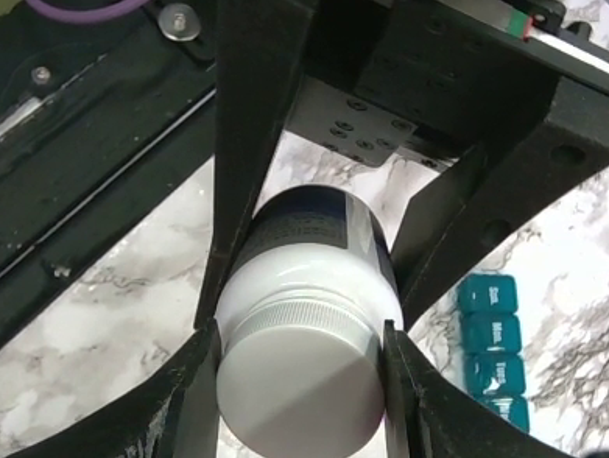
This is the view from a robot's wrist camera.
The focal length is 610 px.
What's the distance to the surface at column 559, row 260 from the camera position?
48.1 cm
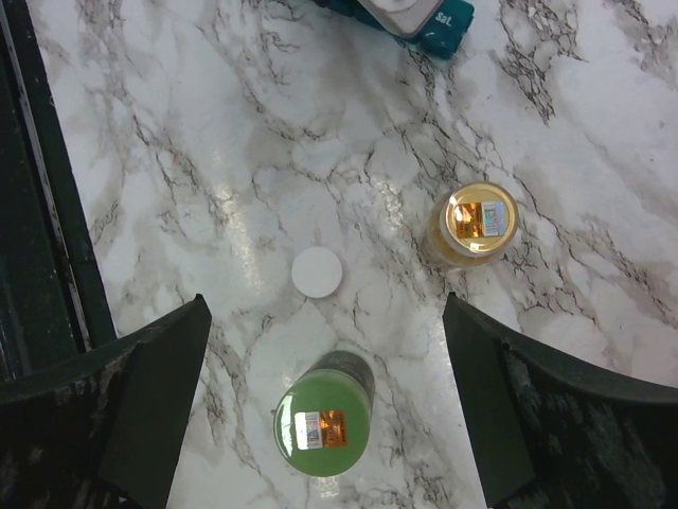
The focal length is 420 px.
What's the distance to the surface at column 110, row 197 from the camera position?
34.6 cm
